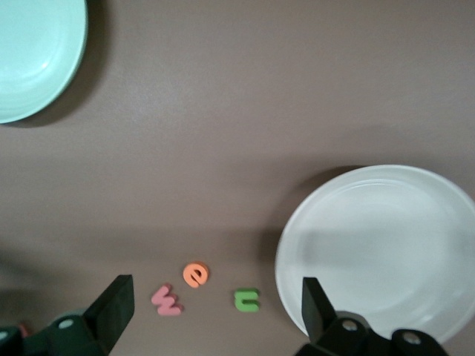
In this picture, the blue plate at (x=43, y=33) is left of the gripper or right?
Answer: left
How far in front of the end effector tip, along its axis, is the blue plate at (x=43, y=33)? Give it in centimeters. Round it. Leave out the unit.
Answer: 13
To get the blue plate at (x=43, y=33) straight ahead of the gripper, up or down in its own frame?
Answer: up
